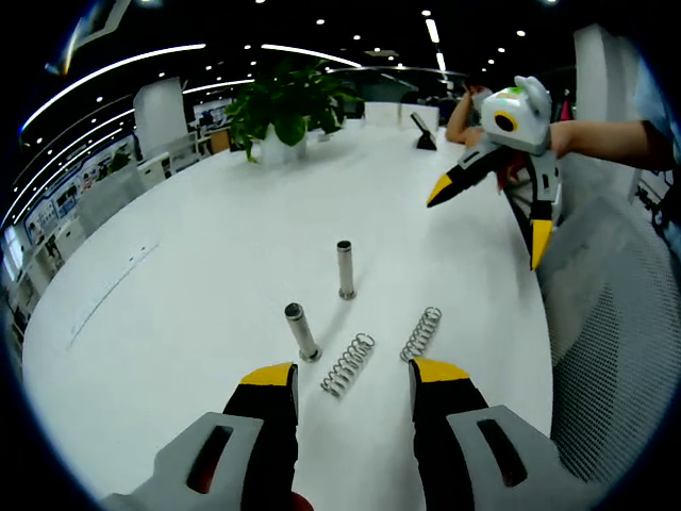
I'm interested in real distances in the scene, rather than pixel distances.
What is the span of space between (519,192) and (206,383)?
1.059m

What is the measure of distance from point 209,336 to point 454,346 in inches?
8.77

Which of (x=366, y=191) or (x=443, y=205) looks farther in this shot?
(x=366, y=191)

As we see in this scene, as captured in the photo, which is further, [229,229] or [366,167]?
[366,167]

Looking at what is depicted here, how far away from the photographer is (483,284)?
218mm

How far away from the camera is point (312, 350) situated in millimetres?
159

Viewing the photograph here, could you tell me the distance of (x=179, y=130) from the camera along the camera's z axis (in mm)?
3155

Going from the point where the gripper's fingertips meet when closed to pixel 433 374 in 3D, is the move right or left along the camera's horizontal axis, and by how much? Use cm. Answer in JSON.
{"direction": "right", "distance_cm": 3.4}

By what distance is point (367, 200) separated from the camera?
0.373 m

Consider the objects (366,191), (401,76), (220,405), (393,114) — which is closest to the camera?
(220,405)

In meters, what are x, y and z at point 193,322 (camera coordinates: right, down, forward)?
(-0.163, 0.065, 0.188)

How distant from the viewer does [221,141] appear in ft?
10.120

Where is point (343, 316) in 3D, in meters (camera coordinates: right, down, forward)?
(-0.006, 0.051, 0.198)

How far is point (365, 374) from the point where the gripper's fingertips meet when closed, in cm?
4.9

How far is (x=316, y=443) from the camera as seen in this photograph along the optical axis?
113 mm

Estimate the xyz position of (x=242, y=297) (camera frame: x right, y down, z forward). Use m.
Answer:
(-0.113, 0.040, 0.215)

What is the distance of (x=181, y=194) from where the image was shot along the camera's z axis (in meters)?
0.497

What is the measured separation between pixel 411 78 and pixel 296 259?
232.32 inches

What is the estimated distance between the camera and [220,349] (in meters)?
0.167

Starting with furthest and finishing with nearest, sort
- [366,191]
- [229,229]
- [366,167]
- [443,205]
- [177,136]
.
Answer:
[177,136]
[366,167]
[366,191]
[443,205]
[229,229]

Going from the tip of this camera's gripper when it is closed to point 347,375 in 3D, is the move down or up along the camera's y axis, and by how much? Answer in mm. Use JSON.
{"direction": "down", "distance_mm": 28}

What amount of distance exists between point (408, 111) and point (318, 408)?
141.9cm

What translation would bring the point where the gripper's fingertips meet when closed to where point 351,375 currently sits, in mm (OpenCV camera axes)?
(-2, 28, 39)

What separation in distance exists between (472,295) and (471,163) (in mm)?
163

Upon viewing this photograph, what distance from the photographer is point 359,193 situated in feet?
1.301

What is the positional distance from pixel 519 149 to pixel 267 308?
32.3 cm
